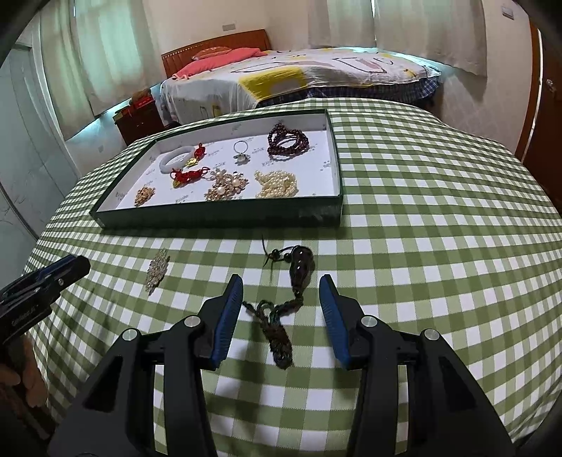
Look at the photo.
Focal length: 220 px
What distance is the green checked tablecloth at [421, 246] from the camera at? [inches] I'd estimate 6.2 inches.
Which is at less depth: pixel [172, 369] or pixel [138, 68]? Pixel [172, 369] is closest.
ok so pixel [301, 187] and pixel [122, 140], which one is further away from the camera in this shot My answer is pixel [122, 140].
Could you estimate how far pixel [150, 136] is from the camera? [inches] Depth: 23.3 inches.
how far the green checked tablecloth at [421, 246] from pixel [150, 136]
[inches] 30.8 inches or so.
Between pixel [172, 68] and pixel [276, 73], which is at greater depth? Pixel [172, 68] is the farther one.
Pixel [122, 140] is how far from pixel [301, 187]? [inches] 104.9 inches
